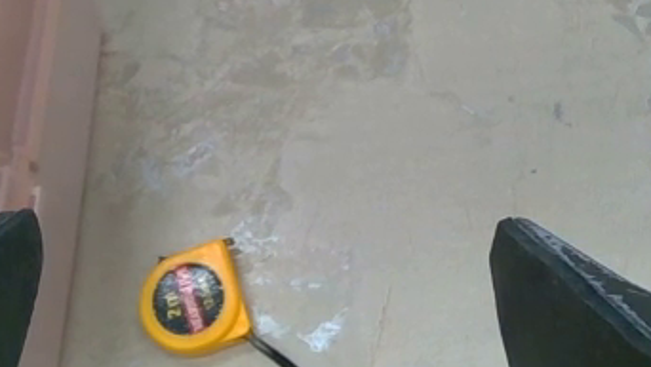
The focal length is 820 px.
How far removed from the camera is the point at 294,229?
48.8 cm

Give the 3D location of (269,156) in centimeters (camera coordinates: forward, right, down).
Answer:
(50.7, -3.5, -1.7)

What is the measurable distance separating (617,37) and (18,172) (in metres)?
0.364

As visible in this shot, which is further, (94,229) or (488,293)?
(94,229)

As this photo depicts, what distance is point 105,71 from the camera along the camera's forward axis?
543 mm

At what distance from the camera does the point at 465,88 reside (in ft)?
1.678

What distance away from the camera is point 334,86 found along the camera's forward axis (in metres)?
0.521

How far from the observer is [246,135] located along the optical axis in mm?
514

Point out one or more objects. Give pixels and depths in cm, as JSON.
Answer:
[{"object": "yellow tape measure", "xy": [197, 297], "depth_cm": 45.7}]

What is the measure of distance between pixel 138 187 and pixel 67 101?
7.3 centimetres

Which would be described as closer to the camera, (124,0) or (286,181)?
(286,181)

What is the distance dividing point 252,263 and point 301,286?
0.105ft

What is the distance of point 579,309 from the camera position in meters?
0.104

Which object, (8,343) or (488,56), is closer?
(8,343)

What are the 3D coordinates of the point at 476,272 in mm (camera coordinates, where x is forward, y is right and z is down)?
(468, 84, 49)

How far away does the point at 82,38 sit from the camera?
49.7 cm

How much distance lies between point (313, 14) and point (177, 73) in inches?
3.87

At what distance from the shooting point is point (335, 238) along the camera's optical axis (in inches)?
19.04
